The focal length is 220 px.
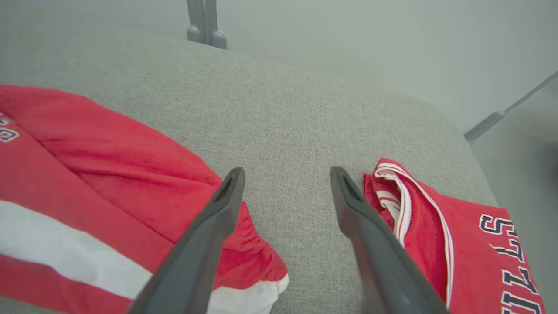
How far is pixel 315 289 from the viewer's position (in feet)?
0.59

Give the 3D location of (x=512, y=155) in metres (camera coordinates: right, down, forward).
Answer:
(0.935, -0.005, 0.809)

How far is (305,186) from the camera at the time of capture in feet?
0.75

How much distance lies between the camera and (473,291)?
0.596 ft

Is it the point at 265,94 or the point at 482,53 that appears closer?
the point at 265,94

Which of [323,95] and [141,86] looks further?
[323,95]

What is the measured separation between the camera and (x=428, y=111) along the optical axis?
0.38 meters

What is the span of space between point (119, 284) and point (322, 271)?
0.505ft

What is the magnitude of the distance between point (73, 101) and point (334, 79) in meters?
0.34

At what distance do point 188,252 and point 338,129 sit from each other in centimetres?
25.6

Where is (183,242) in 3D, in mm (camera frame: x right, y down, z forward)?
(-29, 27, 67)

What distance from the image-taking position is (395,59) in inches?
23.32

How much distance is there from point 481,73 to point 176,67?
78.9 cm

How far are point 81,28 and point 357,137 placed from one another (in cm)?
43.7

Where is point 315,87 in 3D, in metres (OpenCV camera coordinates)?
(0.059, -0.107, 0.335)

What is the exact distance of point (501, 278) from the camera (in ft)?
0.63

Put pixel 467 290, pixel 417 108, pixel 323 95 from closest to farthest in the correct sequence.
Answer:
pixel 467 290
pixel 323 95
pixel 417 108

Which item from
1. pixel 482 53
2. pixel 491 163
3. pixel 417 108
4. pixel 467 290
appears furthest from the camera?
pixel 491 163

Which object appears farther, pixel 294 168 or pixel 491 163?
pixel 491 163

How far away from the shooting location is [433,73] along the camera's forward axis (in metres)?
0.61

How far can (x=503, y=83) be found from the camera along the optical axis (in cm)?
59.8

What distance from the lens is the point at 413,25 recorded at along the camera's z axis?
0.52 metres

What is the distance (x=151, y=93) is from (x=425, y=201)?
12.53 inches
